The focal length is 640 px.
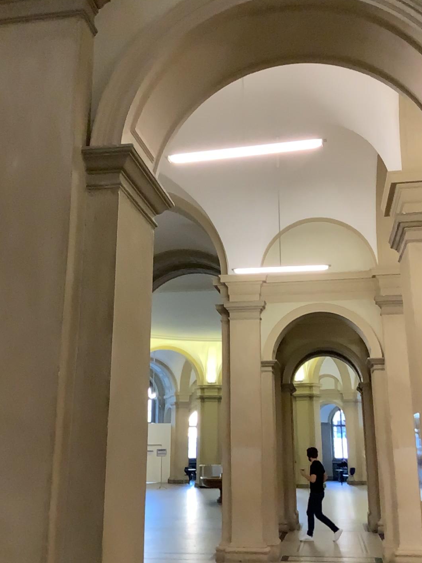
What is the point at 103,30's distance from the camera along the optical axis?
3.54 metres

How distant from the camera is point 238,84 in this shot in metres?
4.12

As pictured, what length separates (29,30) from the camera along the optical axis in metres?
3.39

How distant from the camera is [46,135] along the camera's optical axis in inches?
126

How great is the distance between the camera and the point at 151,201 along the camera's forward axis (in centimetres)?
366

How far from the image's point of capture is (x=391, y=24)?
129 inches

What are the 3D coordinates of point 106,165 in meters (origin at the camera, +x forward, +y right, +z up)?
(3.27, -0.53, 0.60)

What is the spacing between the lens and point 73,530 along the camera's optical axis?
280 cm

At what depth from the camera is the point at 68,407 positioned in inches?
113

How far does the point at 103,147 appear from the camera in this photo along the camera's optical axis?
10.8 ft

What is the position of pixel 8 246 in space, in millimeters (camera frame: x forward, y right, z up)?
(3101, -980, 170)

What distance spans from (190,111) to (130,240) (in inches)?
44.4

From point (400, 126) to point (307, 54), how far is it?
747 mm

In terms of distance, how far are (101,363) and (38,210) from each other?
800mm

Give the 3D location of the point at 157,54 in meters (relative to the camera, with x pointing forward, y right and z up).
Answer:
(3.44, -0.29, 1.23)
